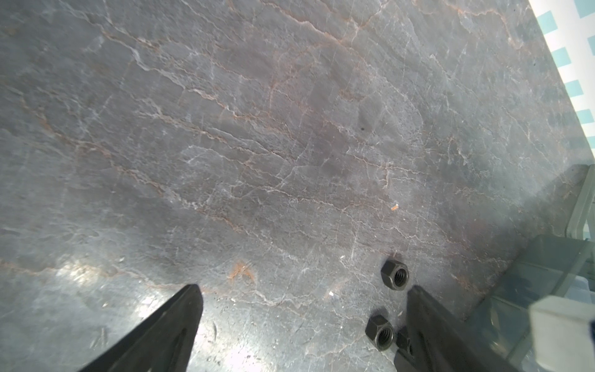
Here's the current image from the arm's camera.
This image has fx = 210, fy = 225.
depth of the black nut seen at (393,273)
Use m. ~0.176m
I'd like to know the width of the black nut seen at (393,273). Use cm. ~2.6cm
